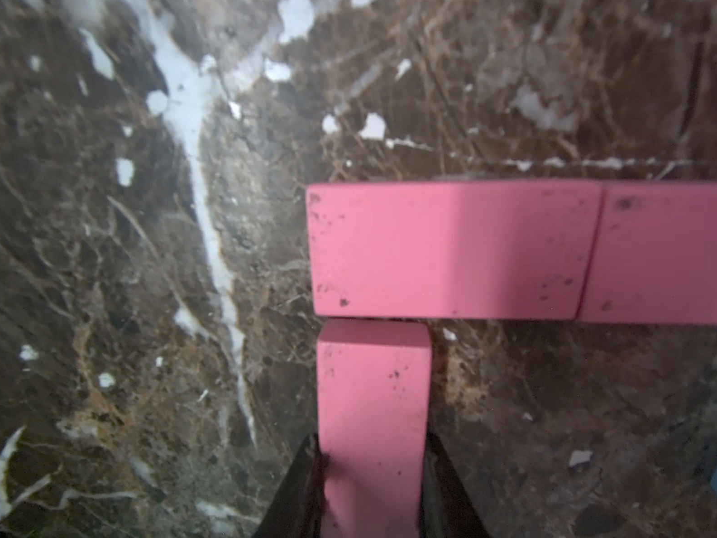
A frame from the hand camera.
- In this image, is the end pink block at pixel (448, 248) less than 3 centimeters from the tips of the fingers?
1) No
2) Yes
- 1
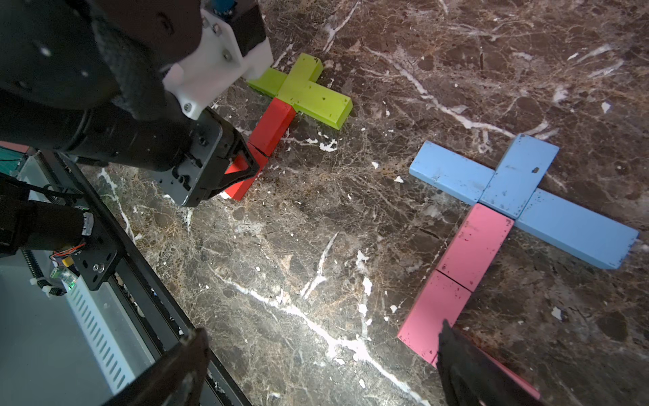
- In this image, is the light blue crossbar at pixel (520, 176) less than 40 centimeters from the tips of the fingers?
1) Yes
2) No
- 1
